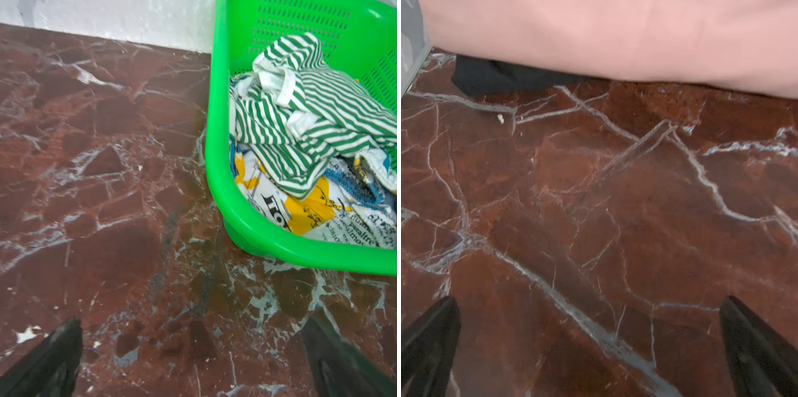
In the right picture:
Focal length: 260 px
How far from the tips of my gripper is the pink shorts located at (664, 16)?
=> 146 millimeters.
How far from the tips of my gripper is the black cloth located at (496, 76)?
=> 158 millimeters.
